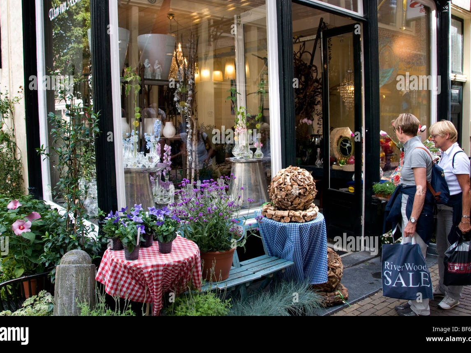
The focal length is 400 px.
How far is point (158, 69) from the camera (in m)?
4.793
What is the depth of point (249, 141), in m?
5.070
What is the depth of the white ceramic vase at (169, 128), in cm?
477.0
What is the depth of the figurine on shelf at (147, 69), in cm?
464.5
